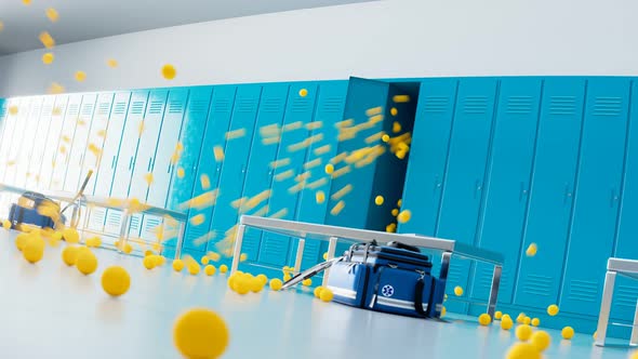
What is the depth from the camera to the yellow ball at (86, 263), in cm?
187.5
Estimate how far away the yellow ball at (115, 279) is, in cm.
142.0
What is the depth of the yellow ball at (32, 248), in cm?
198.5
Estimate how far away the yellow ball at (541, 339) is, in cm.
187.1
